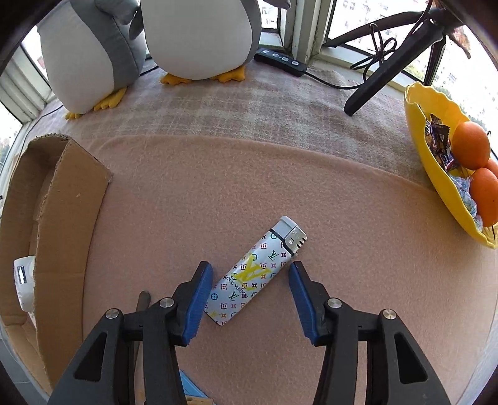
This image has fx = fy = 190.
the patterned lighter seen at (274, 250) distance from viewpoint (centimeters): 11.7
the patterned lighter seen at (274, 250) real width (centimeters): 2.2
